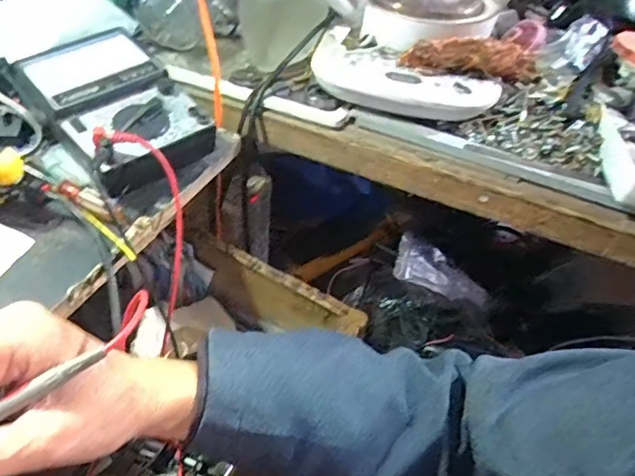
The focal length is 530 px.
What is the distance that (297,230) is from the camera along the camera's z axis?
2.909 feet

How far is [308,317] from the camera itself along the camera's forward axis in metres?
0.492

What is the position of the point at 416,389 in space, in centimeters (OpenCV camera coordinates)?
(6.4, 10.2, 36.2)

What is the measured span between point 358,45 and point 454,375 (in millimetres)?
318

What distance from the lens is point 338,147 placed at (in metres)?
0.495

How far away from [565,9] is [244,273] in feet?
1.355

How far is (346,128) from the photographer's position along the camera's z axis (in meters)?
0.497

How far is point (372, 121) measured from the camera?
0.497 metres

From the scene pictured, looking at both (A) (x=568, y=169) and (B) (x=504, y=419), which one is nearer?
(B) (x=504, y=419)

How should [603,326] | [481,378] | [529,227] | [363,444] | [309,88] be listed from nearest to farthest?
[363,444] → [481,378] → [529,227] → [309,88] → [603,326]

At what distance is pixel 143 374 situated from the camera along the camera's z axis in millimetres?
291

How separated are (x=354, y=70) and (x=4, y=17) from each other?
0.362 meters

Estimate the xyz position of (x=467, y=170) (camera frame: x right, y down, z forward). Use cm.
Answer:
(12.3, -5.6, 47.4)

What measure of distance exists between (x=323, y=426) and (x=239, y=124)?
1.008 feet

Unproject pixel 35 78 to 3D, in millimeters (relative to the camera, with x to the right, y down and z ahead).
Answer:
(-263, -150, 469)

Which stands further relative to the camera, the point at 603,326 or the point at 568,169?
the point at 603,326

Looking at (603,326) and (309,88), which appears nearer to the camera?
(309,88)

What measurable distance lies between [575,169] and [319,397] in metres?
0.292

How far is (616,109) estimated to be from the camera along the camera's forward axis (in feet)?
1.623

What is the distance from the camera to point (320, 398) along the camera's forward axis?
333 millimetres

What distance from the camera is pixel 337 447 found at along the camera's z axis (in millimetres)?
325

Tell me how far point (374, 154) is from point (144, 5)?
0.965 ft

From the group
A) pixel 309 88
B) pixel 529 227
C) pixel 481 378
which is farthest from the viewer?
pixel 309 88
